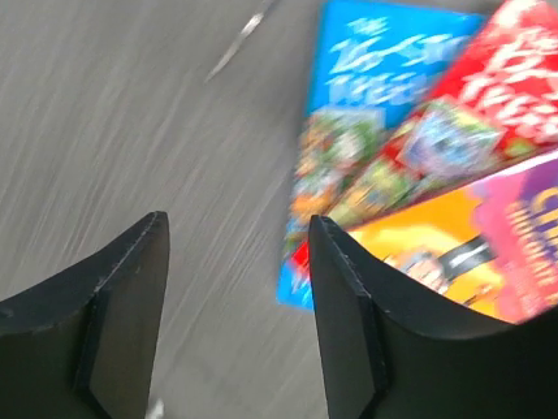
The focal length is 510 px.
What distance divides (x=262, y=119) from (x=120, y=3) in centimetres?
12.5

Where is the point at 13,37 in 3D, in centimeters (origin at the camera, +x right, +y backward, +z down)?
(-19.5, -35.2, -12.6)

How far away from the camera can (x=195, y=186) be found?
35.9 centimetres

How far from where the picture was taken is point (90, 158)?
1.210 feet

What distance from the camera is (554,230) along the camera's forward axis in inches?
10.61

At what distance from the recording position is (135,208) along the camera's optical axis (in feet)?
1.225

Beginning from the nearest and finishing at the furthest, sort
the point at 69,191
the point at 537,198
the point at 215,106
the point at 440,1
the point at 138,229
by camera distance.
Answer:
1. the point at 138,229
2. the point at 537,198
3. the point at 440,1
4. the point at 215,106
5. the point at 69,191

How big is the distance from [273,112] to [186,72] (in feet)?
0.216

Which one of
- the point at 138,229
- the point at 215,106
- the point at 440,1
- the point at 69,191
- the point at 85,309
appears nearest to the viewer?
the point at 85,309

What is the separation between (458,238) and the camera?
28.2cm

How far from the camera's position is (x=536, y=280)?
0.278m

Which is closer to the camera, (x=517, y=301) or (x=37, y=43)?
(x=517, y=301)

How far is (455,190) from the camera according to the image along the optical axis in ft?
0.907

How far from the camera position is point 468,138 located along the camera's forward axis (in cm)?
27.7

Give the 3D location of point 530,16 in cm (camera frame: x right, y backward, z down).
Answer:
(12.7, -25.7, -9.8)

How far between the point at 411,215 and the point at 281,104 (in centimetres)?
11.0

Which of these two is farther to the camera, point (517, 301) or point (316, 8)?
point (316, 8)

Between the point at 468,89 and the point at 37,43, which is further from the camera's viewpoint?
the point at 37,43

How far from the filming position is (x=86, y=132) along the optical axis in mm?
363

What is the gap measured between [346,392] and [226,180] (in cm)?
26.1

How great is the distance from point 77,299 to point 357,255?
0.060 meters

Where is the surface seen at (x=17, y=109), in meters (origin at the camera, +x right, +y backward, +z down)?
(-0.199, -0.369, -0.075)

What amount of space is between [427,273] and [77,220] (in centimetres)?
25.8
